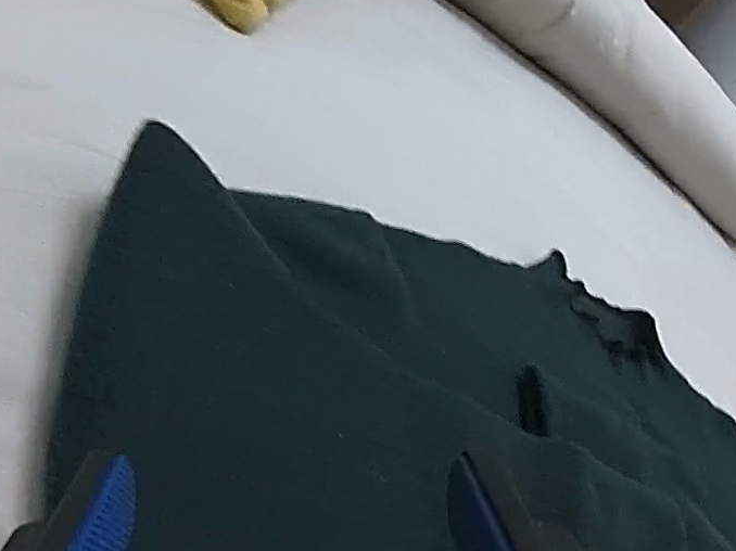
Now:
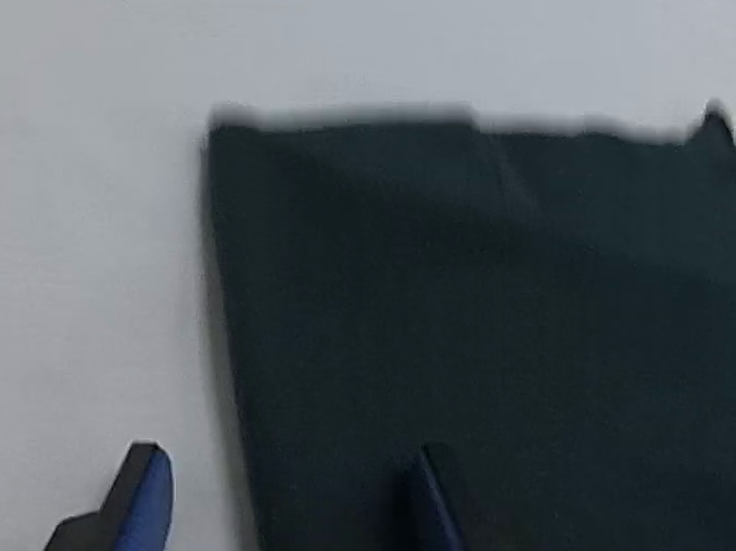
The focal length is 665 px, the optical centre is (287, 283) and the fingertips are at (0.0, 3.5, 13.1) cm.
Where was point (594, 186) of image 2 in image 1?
[448, 279]
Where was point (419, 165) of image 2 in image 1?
[314, 225]
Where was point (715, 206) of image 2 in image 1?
[539, 317]
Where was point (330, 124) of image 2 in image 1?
[253, 192]
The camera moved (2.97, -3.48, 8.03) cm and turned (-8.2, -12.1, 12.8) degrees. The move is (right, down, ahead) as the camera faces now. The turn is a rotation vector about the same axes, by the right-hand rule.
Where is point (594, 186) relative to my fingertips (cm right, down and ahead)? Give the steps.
Same point in image 1: (448, 279)
Lens distortion: too large to triangulate
Depth by eye ≈ 19.7 cm
Right of the camera ≈ 9.9 cm
Down from the camera ≈ -3.1 cm
Offset = (right, down, depth) − fingertips = (9.9, -3.1, 19.7) − (0.0, 3.5, 13.1) = (9.9, -6.6, 6.6) cm
Between the fingers? no
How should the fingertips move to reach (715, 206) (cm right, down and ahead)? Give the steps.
Same point in image 1: (539, 317)
Lens distortion: too large to triangulate
Depth by eye ≈ 21.6 cm
Right of the camera ≈ 16.4 cm
Down from the camera ≈ -2.9 cm
Offset = (right, down, depth) − fingertips = (16.4, -2.9, 21.6) − (0.0, 3.5, 13.1) = (16.4, -6.4, 8.5) cm
Between the fingers? no
